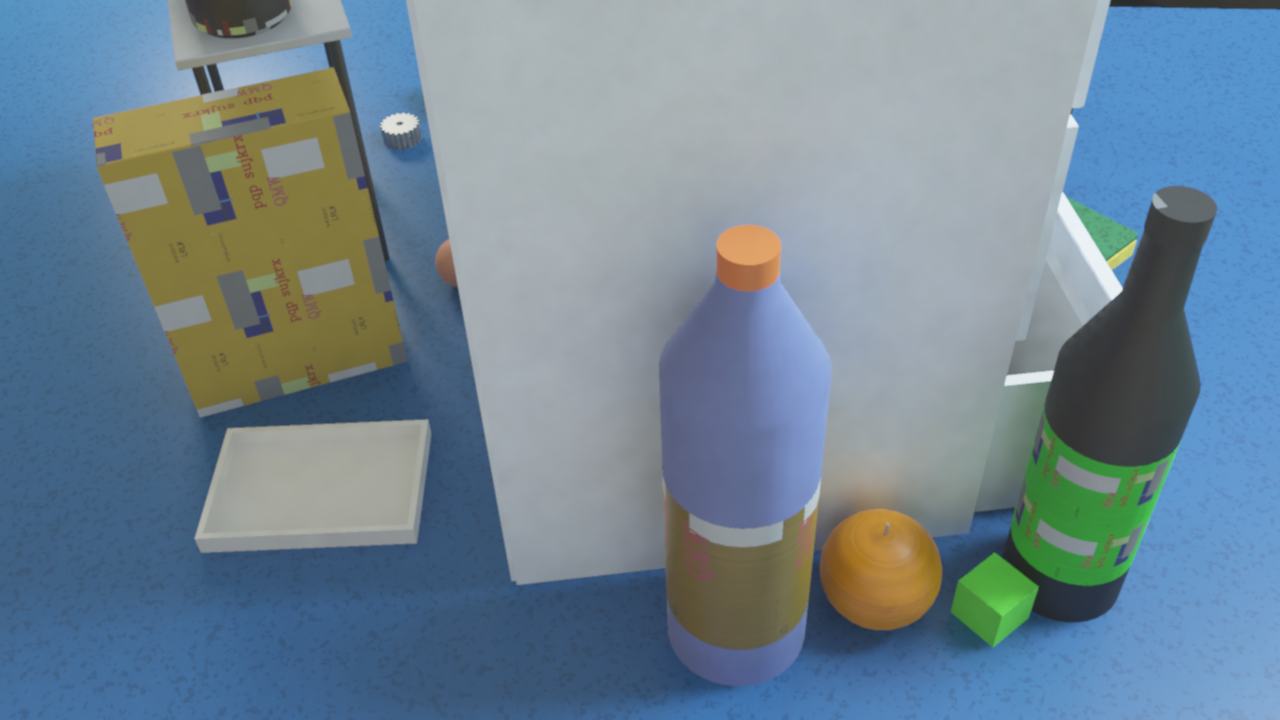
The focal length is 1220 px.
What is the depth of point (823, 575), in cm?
76.1
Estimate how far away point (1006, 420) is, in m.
0.773
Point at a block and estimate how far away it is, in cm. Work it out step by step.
Location: (994, 599)
Edge pixels: (969, 627), (1017, 571)
Apparent size = sqrt((1017 - 969)**2 + (627 - 571)**2) = 74 px
Actual size ~ 4.7 cm
Depth = focal length * actual size / apparent size = 1220 * 4.7 / 74 = 77.5 cm
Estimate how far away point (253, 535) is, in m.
0.831
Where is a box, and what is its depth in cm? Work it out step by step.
Location: (254, 237)
Edge pixels: (139, 269), (373, 214)
Apparent size = sqrt((373 - 139)**2 + (269 - 214)**2) = 240 px
Actual size ~ 16.2 cm
Depth = focal length * actual size / apparent size = 1220 * 16.2 / 240 = 82.3 cm
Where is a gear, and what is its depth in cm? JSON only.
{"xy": [401, 131], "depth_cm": 118.1}
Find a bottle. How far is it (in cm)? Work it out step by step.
Location: (741, 467)
Edge pixels: (662, 455), (822, 455)
Apparent size = 822 - 662 = 160 px
Actual size ~ 8.3 cm
Depth = focal length * actual size / apparent size = 1220 * 8.3 / 160 = 63.3 cm
